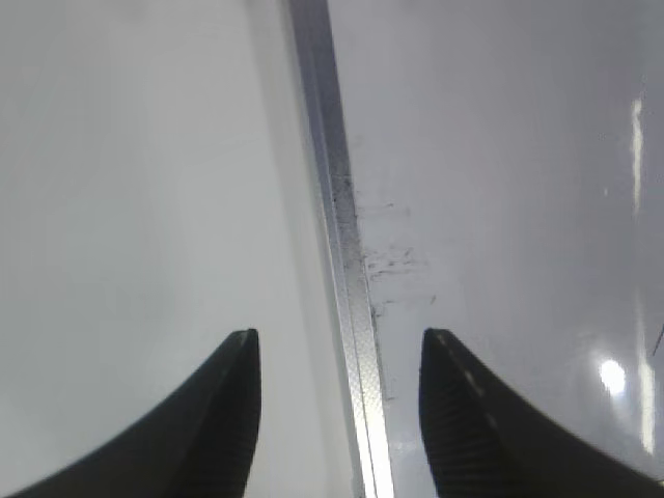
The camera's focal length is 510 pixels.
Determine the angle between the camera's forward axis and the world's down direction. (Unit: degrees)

17 deg

